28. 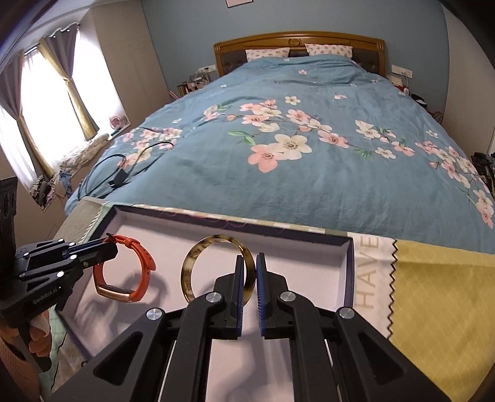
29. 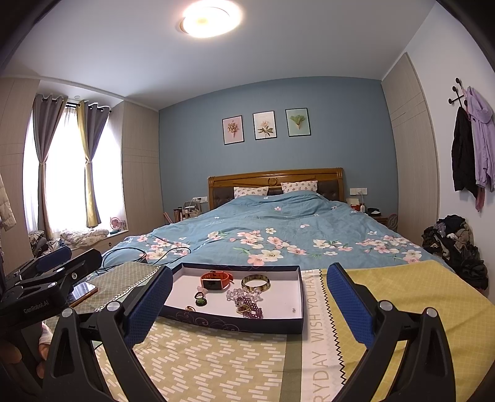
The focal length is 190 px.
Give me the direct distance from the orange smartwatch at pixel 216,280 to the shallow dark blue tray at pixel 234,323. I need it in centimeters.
13.9
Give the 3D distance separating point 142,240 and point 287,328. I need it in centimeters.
111.4
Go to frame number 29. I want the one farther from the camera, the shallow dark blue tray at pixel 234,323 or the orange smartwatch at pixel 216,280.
orange smartwatch
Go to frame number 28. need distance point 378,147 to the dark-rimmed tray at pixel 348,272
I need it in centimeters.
44.6
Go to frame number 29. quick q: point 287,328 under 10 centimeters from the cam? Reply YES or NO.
NO
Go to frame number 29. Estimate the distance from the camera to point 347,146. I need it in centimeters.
212.7
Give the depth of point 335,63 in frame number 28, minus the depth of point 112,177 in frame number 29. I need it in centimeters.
-103.5
